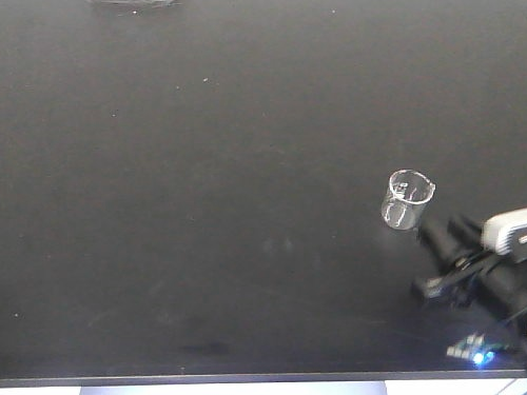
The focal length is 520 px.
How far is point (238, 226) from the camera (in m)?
0.619
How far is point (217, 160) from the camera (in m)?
0.684
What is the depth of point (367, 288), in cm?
56.7
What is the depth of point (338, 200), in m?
0.637
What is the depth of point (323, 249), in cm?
59.4
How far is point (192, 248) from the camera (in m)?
0.595
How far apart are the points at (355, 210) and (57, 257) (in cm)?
35.5
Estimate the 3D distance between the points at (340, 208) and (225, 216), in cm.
14.1
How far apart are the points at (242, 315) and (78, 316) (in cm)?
17.2
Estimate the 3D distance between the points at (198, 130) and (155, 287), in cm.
24.6
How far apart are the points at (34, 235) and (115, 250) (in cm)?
10.1
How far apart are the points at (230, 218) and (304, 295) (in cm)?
12.9
